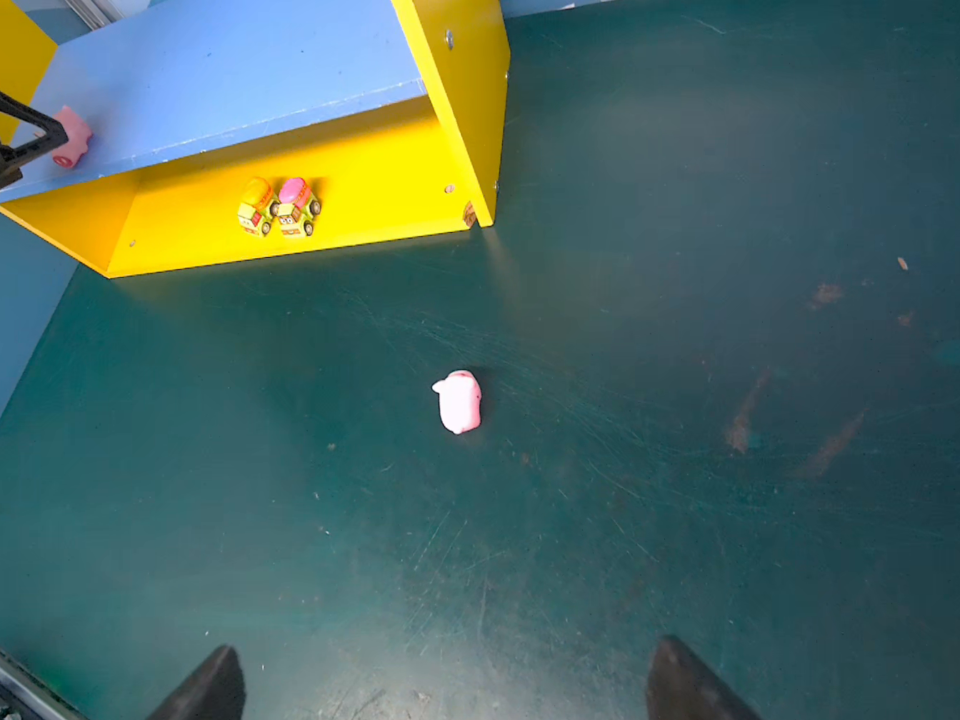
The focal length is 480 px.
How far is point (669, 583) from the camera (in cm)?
29.1
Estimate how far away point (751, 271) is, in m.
0.334
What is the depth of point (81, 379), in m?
0.568
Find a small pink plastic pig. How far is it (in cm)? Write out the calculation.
Position in the image: (460, 394)
Endpoints: (451, 373), (468, 430)
Size in the image = √((468 - 451)² + (430 - 373)²) = 59 px
True size ≈ 4.2 cm
Distance = focal length × true size / size in the image = 480 × 4.2 / 59 = 34.2 cm
